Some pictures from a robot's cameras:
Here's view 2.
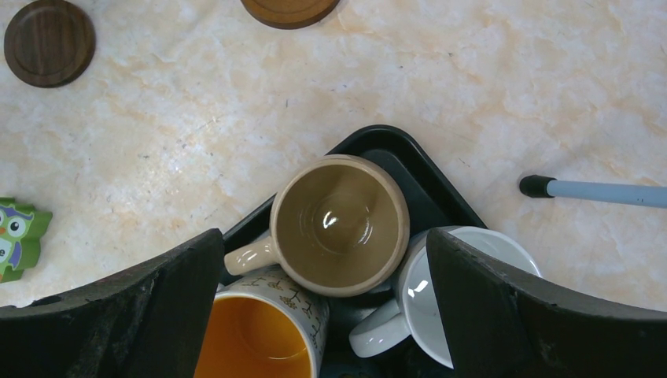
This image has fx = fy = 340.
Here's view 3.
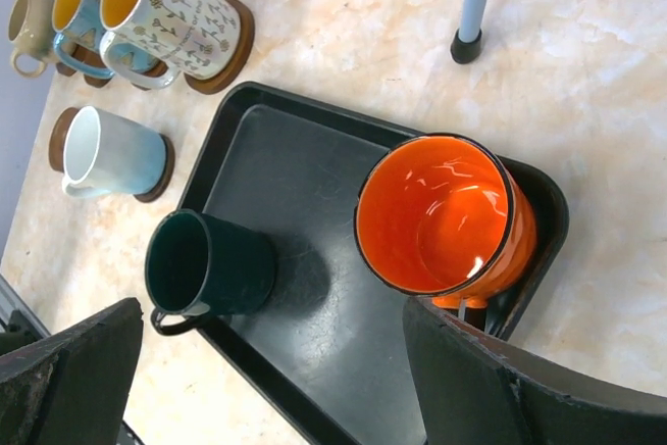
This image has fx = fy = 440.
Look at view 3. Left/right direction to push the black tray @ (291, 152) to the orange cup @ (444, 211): right.
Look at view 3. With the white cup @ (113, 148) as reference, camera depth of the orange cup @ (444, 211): closer.
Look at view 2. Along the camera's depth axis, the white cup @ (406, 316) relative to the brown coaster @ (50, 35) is closer.
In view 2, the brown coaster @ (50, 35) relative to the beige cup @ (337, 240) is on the left.
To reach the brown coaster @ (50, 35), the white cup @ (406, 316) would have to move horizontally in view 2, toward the left.
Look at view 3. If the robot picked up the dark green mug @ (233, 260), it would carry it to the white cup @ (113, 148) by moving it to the left in the frame.
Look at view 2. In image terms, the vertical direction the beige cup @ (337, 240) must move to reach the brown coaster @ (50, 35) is up.
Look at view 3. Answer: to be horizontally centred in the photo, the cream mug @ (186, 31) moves right.
